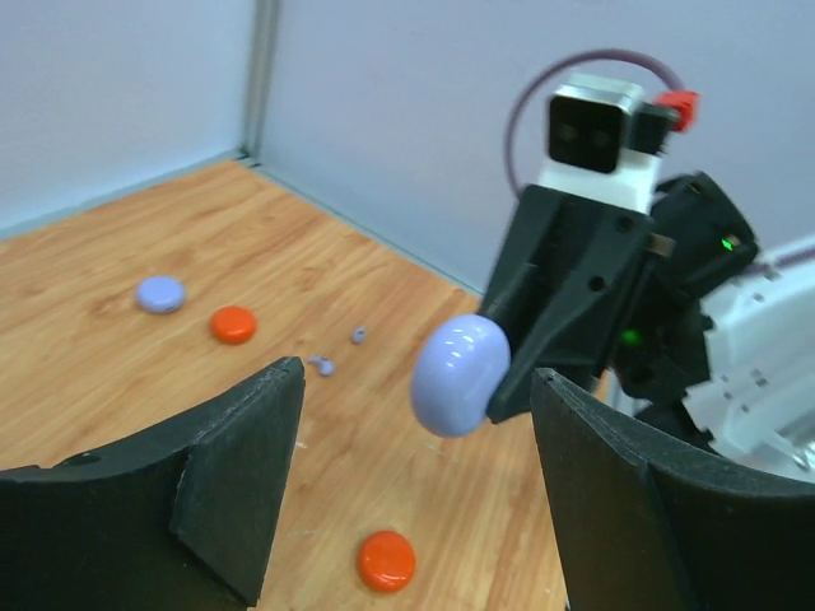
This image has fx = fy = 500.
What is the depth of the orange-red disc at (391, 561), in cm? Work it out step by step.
True size ≈ 4.8 cm
Endpoints: (358, 561), (415, 561)
Apparent size = 415 - 358 = 57 px
Distance = focal length · true size / apparent size = 500 · 4.8 / 57 = 42.1 cm
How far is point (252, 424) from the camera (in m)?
0.11
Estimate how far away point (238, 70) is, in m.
0.81
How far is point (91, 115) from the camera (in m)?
0.61
